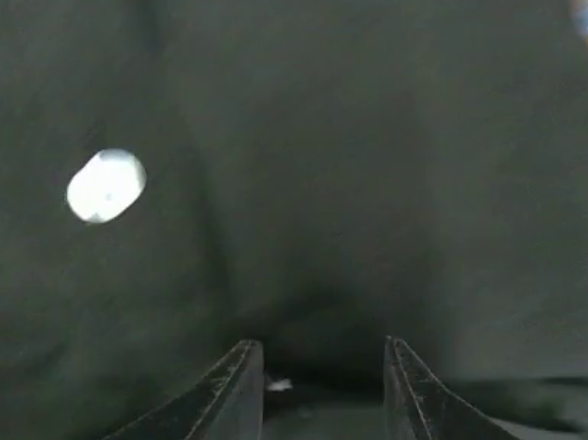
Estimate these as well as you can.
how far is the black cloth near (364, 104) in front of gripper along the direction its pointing 5.0 centimetres
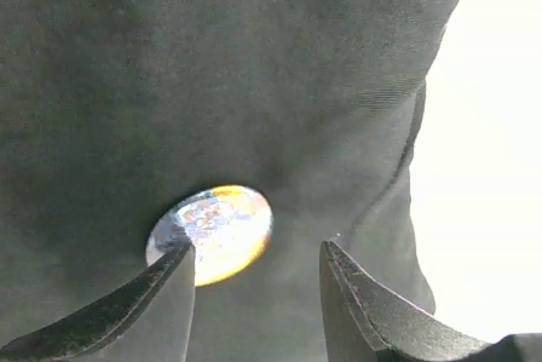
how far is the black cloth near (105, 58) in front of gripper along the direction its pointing 1.3 centimetres
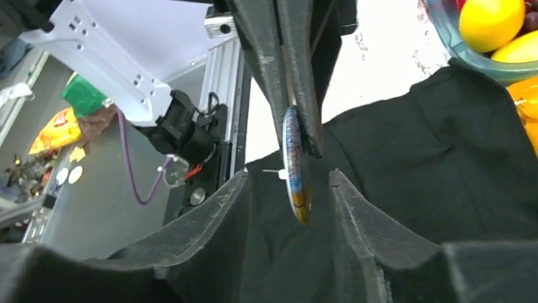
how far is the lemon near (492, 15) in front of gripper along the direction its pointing 27.1 centimetres
